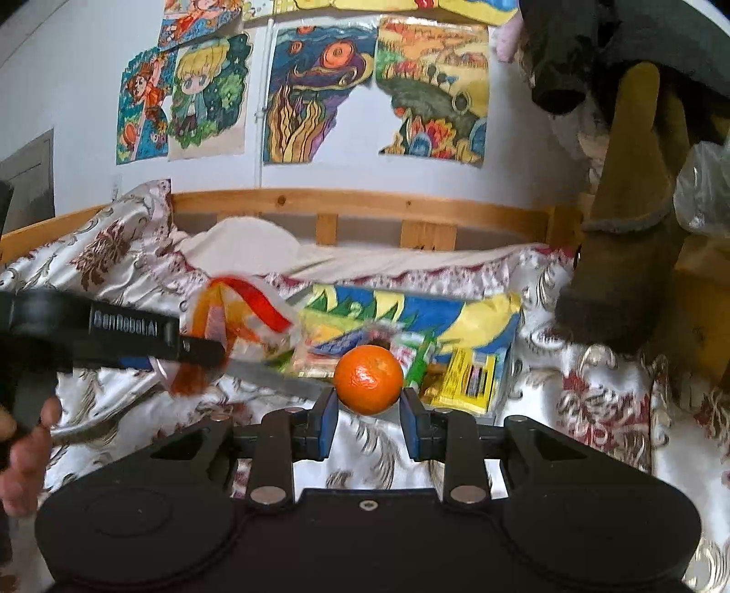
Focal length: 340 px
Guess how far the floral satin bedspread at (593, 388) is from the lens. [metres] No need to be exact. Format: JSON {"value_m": 0.30}
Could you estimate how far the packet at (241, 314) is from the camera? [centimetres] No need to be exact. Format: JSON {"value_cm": 21}
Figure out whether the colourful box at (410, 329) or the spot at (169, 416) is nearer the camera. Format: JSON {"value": "spot at (169, 416)"}
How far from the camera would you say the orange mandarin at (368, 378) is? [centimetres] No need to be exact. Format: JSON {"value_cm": 14}
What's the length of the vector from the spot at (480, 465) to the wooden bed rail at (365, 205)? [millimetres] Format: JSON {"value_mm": 696}
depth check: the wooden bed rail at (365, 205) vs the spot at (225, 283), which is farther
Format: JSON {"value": "wooden bed rail at (365, 205)"}
